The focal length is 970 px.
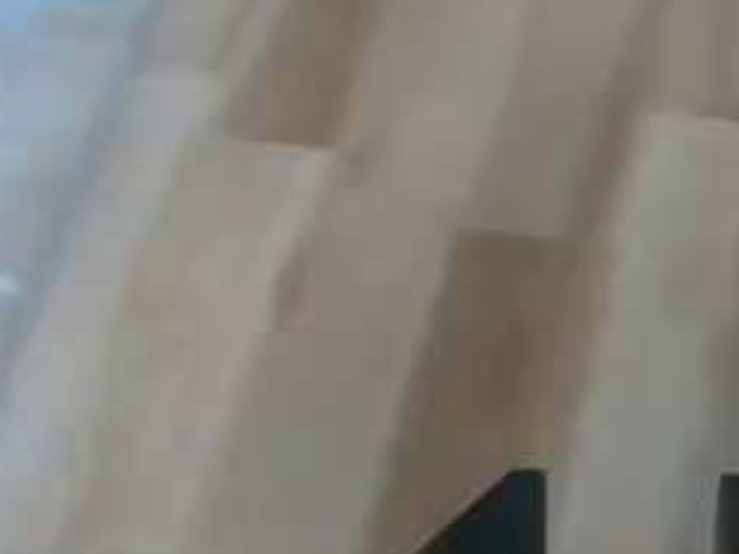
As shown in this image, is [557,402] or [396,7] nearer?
[557,402]

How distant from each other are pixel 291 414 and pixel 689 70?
14.4 centimetres

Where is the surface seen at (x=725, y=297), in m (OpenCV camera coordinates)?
(0.088, 0.005, 0.229)

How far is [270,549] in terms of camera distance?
0.226 metres

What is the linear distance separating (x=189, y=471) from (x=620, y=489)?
0.103 metres

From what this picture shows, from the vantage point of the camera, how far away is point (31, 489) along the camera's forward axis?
0.249 meters

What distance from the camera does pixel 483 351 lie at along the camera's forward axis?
9.36 inches

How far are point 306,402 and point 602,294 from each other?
7.8cm

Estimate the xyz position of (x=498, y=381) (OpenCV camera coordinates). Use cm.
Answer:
(3.2, 2.5, 23.3)

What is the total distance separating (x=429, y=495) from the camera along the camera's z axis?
0.732 ft

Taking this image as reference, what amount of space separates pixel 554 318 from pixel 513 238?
26 millimetres

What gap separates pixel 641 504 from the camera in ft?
0.688

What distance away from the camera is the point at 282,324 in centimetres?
25.5

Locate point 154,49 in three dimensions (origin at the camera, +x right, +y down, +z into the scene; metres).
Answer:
(-0.062, -0.067, 0.313)

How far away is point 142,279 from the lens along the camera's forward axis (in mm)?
272

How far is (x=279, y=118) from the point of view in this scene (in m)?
0.289

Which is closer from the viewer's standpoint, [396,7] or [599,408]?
[599,408]

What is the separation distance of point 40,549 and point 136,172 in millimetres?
106

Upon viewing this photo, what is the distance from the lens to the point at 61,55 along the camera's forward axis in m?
0.319

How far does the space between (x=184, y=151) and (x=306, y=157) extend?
0.118 feet
